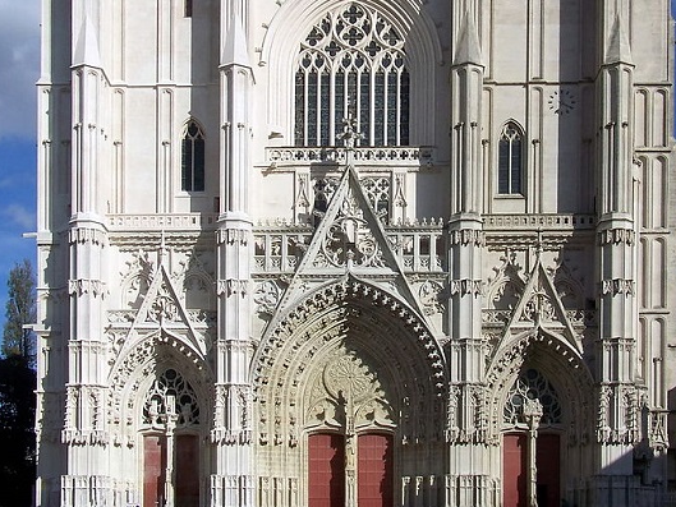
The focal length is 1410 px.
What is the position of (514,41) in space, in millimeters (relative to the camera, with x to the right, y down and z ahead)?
(5027, -6047, 40271)

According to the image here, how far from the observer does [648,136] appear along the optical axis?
1553 inches

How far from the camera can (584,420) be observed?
125ft

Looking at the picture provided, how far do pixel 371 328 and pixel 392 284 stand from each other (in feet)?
5.46

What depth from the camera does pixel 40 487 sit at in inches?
1516

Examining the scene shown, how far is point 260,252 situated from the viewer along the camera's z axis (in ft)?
129

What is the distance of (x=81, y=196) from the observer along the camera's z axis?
1518 inches

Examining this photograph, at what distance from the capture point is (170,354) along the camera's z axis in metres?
39.1

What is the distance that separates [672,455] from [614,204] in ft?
23.9

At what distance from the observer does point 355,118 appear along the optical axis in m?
40.8

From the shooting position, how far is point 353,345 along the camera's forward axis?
39.9 metres

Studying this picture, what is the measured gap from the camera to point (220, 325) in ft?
125

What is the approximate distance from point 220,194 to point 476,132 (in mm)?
7230

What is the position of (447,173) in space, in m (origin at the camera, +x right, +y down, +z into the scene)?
(3.09, -2.27, 39.79)

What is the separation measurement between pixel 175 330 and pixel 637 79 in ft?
48.0

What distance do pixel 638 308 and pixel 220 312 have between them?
11431 mm

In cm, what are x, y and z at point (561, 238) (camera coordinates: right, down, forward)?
(618, -42, 3901)

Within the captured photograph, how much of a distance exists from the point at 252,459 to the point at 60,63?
12525 millimetres
